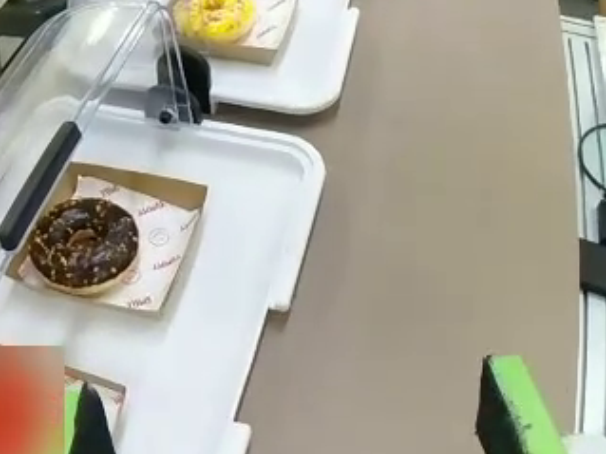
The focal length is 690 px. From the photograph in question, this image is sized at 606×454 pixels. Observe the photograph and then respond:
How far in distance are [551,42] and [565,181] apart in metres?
0.220

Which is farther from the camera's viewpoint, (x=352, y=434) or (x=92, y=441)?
(x=352, y=434)

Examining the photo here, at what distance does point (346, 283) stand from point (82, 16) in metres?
0.305

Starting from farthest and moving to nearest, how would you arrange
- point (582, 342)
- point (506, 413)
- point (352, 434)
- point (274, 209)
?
point (582, 342), point (274, 209), point (352, 434), point (506, 413)

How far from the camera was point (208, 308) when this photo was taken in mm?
551

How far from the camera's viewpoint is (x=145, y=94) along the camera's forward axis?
673 mm

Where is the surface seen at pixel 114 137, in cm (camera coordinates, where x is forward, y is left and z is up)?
(64.8, 18.2, 8.6)

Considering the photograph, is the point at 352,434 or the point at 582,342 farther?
the point at 582,342

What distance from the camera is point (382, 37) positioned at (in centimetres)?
76.9

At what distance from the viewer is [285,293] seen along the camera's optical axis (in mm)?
543

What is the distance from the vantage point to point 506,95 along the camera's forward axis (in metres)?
0.723

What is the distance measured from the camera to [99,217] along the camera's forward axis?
0.569m

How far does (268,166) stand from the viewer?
2.085 feet

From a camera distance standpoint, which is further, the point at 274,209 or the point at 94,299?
the point at 274,209

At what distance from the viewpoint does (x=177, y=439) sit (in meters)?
0.484

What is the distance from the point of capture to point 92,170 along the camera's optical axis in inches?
23.63

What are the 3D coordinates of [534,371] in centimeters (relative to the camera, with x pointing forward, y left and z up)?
(53.5, -19.0, -11.8)

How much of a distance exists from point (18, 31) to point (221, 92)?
1236mm

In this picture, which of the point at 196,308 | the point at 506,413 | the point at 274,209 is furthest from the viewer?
the point at 274,209

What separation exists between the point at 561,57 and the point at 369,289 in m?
0.402

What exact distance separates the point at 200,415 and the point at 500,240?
305 millimetres

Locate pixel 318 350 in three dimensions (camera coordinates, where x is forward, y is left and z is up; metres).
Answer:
(0.540, -0.013, -0.098)

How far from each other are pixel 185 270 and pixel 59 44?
0.213 metres
